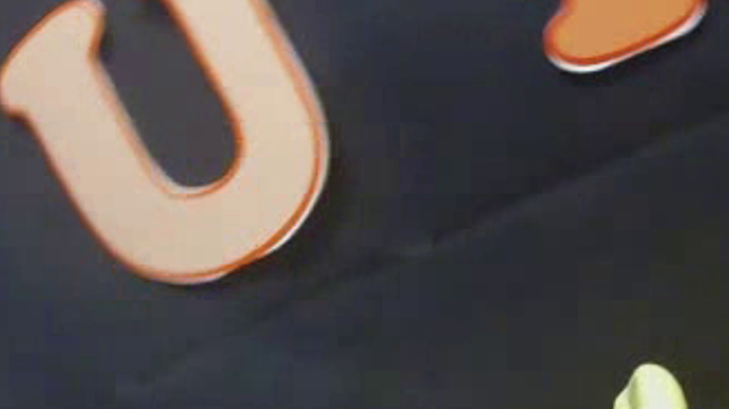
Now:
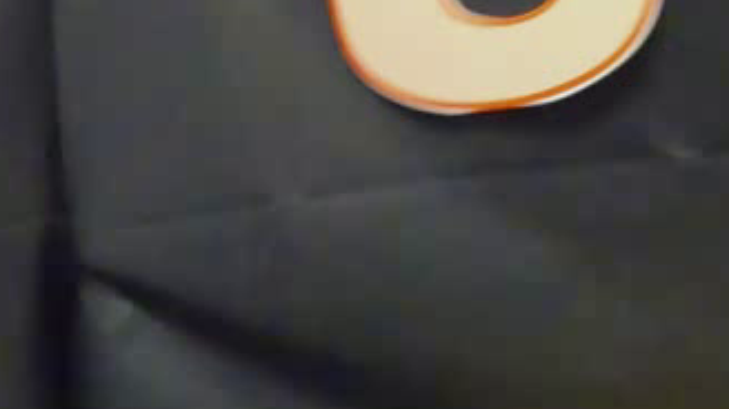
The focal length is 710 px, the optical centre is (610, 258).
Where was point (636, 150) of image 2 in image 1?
[372, 261]
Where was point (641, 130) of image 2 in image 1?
[367, 242]
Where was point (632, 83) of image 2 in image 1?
[339, 205]
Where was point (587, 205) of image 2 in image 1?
[357, 316]
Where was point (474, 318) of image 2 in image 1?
out of view
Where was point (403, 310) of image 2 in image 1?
out of view
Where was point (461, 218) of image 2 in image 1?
[264, 358]
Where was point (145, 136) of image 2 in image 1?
[1, 363]
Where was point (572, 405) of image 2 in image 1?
out of view
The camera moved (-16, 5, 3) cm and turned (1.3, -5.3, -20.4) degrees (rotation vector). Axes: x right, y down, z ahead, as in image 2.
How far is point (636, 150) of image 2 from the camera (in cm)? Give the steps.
Same point in image 1: (372, 261)
Lens distortion: too large to triangulate
Depth ~ 56.9 cm
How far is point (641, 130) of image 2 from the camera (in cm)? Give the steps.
Same point in image 1: (367, 242)
Lens distortion: too large to triangulate
Depth ~ 56.3 cm
